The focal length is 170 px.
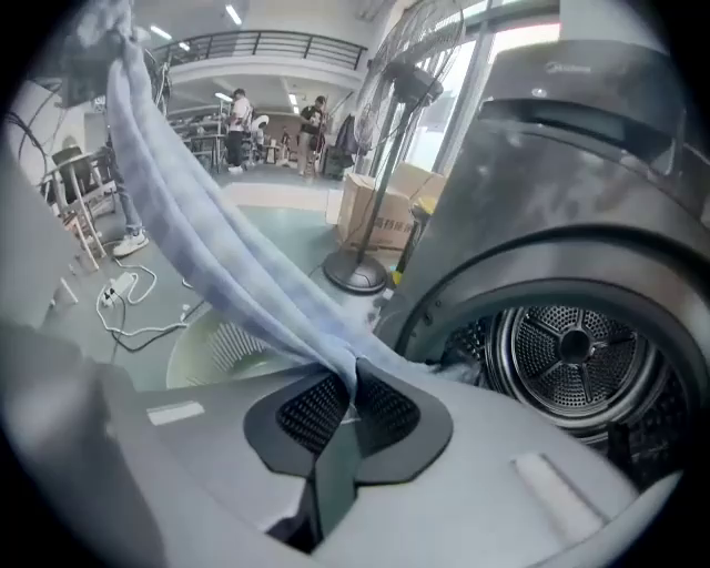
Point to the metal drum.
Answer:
(571, 356)

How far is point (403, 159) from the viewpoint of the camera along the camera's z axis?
1.876 meters

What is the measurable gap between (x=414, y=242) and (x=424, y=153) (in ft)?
4.701

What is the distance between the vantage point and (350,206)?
1071mm

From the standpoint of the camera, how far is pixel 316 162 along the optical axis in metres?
3.265

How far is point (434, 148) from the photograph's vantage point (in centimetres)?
139.0

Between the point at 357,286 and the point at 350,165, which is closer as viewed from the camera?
the point at 357,286

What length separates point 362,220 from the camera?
1.061 metres

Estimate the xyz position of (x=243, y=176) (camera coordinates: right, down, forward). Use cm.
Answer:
(-189.3, -169.8, 221.3)

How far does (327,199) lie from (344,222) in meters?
1.113

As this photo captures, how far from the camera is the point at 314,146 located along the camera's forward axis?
9.503 ft

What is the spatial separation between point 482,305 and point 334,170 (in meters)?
4.034

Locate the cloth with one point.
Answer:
(201, 256)

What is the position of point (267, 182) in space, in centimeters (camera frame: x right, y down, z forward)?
(-135.6, -146.4, 215.8)

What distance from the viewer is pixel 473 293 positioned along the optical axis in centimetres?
16.0

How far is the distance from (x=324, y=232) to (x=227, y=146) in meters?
3.235

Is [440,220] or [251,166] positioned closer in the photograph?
[440,220]

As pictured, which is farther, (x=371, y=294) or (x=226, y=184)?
(x=226, y=184)

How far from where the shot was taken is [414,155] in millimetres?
1699
